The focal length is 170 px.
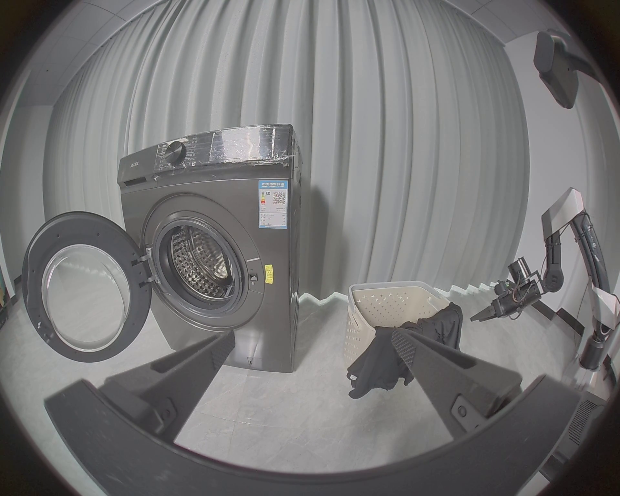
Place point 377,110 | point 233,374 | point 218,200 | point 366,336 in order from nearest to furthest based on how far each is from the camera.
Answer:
1. point 218,200
2. point 366,336
3. point 233,374
4. point 377,110

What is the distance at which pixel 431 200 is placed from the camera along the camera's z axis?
2.967 feet

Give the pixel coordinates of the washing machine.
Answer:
(214, 245)

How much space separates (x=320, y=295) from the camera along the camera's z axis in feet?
3.543

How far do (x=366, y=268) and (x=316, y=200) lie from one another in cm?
52.3

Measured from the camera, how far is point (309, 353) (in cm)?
70.1

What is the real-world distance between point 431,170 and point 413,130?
0.275 metres

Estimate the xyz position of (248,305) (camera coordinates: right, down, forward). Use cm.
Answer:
(-18.3, 17.6, 46.9)

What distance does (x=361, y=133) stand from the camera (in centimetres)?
80.4

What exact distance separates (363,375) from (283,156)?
615 mm

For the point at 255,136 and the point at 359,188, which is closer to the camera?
the point at 255,136

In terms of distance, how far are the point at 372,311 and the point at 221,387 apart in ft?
2.324

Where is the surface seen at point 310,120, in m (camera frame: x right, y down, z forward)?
(0.002, -0.687, 0.784)

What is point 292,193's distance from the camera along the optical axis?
0.368 meters

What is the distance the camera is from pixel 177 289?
488 millimetres

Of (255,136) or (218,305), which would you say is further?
(218,305)

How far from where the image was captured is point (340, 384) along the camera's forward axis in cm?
55.1

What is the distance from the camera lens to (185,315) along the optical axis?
49.8cm

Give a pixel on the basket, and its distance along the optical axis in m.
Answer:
[394,303], 0.684 m
